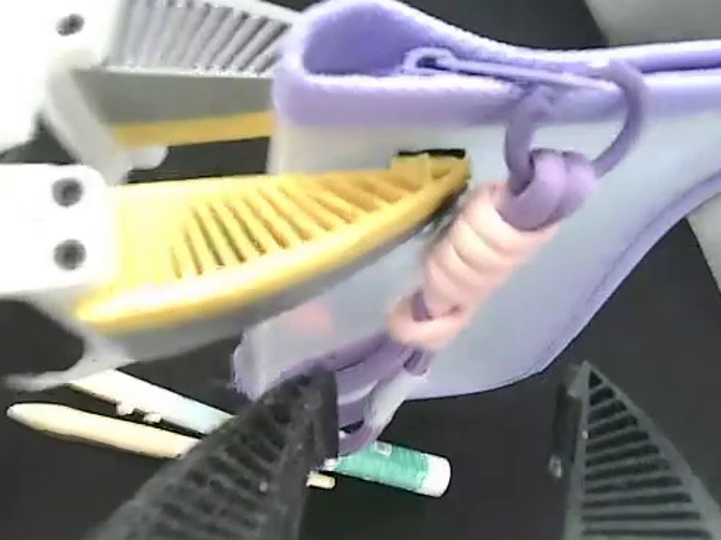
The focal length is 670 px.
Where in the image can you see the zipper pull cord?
[545, 172]

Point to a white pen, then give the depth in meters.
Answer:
(149, 393), 0.314 meters

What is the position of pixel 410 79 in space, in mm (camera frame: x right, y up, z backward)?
(8, 32, -113)

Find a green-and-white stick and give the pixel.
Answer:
(395, 468)

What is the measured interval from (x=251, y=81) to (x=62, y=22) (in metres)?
0.039

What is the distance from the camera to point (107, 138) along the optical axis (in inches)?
6.09

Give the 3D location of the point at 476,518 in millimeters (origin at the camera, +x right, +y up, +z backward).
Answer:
(66, -142, -377)

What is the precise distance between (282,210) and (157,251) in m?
0.023

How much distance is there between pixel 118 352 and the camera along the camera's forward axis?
123mm

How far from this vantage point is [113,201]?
117 millimetres

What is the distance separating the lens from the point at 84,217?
110mm

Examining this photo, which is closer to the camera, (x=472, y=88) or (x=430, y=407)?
(x=472, y=88)

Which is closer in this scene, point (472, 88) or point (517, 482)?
point (472, 88)

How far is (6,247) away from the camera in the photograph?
0.105m

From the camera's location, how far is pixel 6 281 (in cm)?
10.3

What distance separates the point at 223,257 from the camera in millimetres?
117

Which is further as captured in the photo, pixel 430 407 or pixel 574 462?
pixel 430 407

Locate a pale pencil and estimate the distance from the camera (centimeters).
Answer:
(90, 426), 30.4 centimeters

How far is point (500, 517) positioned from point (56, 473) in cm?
23.6

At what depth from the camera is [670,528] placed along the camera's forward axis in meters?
0.088
